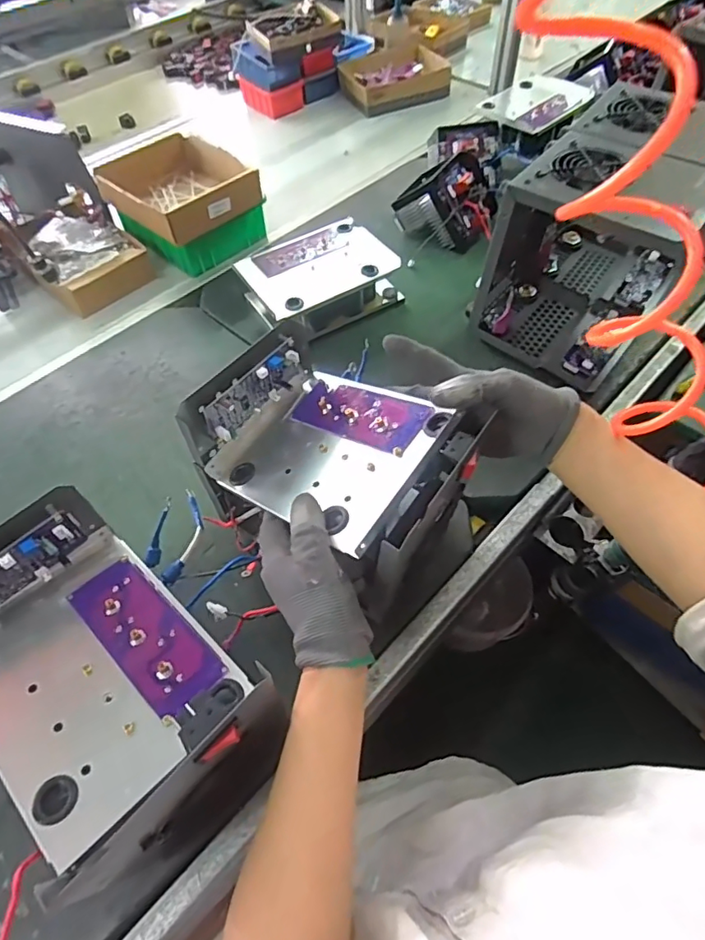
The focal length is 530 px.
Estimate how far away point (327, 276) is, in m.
0.737
